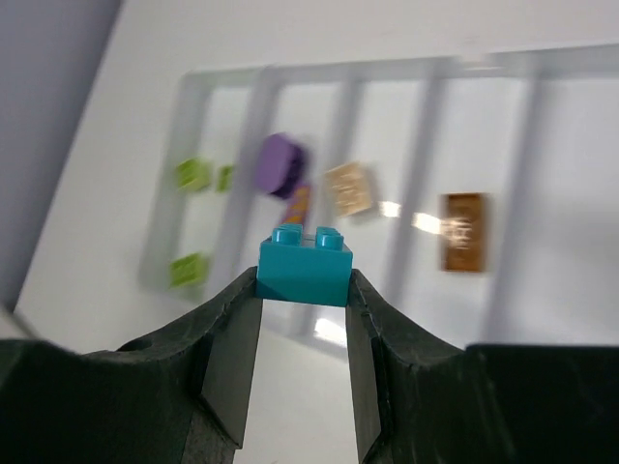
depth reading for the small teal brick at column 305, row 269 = 0.134 meters
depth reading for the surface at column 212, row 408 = 0.078 meters
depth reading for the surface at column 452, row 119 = 0.328 meters
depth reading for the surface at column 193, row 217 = 0.468 meters
